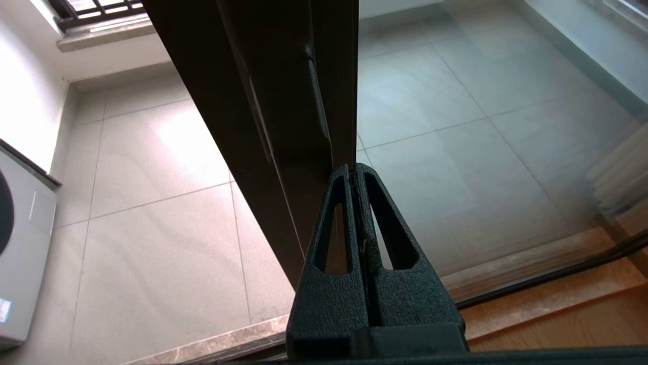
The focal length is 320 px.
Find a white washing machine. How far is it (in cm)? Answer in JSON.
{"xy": [28, 194], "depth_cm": 117.4}
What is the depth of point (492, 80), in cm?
154.0
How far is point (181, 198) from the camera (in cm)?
130.9
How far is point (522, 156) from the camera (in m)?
1.35
